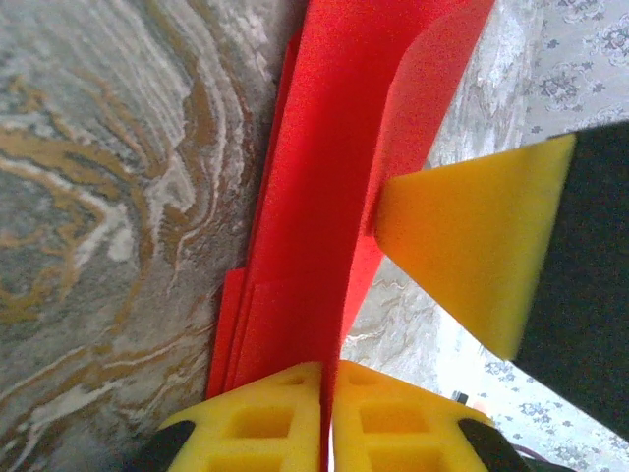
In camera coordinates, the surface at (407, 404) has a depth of 6.9 cm.
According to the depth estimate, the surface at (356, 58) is 8.2 cm from the camera.
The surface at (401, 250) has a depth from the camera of 8.1 cm.
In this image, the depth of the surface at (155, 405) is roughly 6.3 cm.
